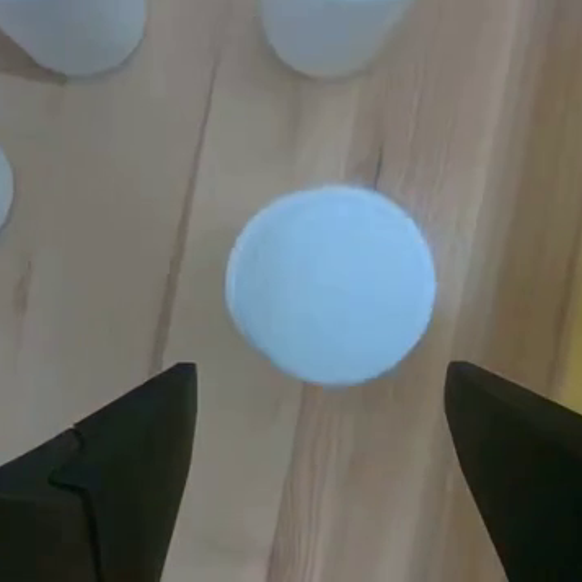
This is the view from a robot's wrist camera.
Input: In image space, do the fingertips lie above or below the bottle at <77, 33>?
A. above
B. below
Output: B
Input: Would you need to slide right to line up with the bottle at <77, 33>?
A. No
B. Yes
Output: A
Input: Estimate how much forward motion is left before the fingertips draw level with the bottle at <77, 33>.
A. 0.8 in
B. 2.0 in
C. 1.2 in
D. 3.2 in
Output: B
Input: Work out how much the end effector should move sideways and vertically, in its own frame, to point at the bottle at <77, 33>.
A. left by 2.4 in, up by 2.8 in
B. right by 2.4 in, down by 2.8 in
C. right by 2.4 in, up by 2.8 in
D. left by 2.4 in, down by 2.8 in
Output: A
